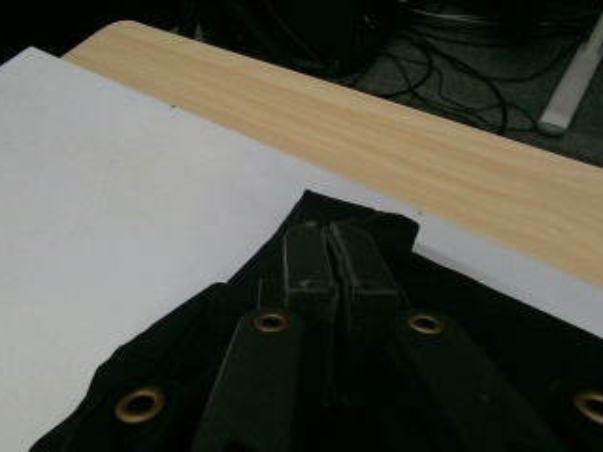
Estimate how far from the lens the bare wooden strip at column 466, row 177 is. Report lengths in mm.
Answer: 267 mm
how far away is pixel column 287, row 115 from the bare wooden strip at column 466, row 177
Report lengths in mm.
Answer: 140 mm
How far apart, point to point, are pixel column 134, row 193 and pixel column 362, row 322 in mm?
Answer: 225 mm
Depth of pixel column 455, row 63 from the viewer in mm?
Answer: 1343 mm
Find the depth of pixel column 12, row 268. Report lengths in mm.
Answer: 241 mm
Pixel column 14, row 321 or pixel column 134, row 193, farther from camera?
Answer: pixel column 134, row 193
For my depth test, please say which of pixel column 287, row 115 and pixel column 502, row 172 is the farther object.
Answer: pixel column 287, row 115
